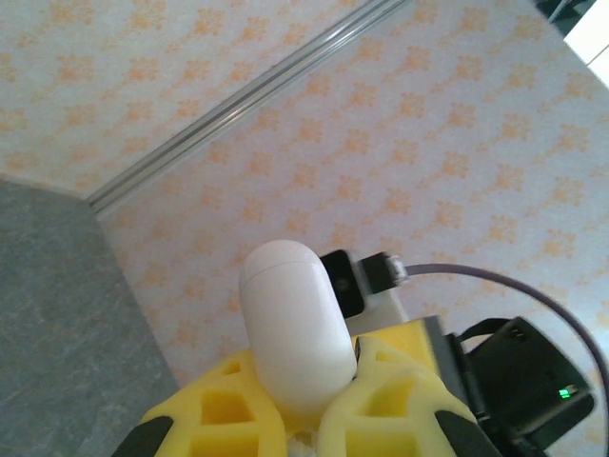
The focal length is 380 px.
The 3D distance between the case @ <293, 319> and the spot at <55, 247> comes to 66.6 centimeters.
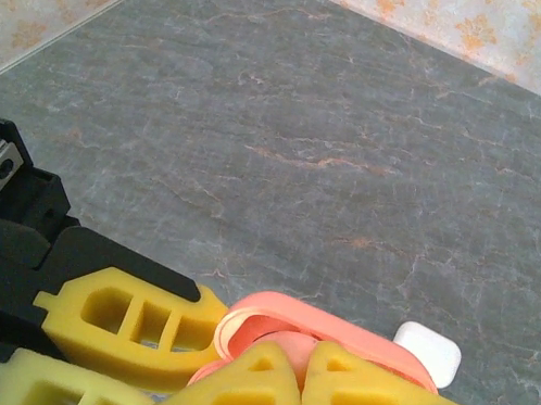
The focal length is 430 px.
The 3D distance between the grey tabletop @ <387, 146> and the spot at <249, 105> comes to 18.7 centimeters.
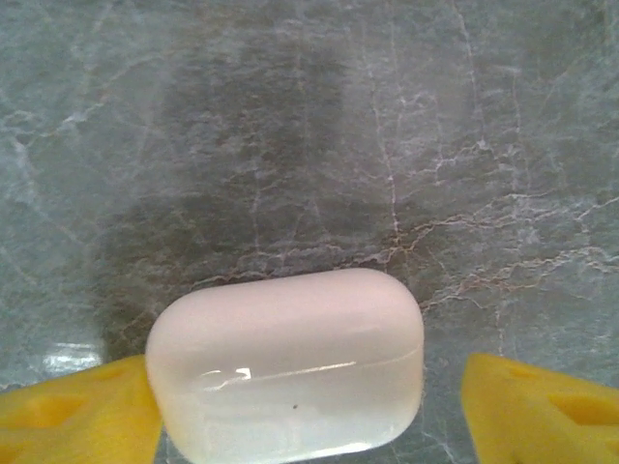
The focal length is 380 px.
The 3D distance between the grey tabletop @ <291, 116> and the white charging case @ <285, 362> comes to 5.1 centimeters.
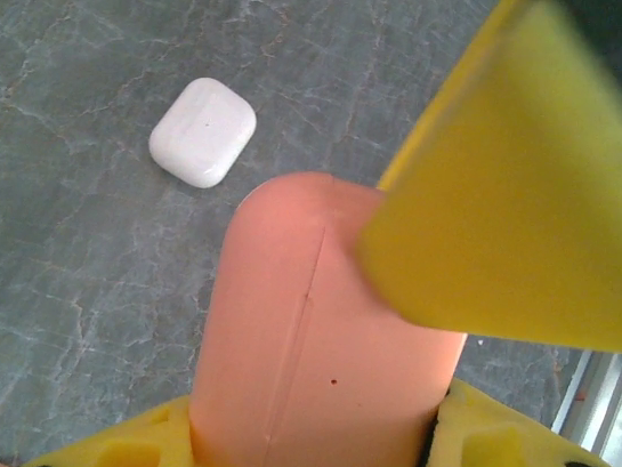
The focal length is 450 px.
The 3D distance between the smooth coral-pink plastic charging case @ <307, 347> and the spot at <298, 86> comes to 24.7 centimeters.
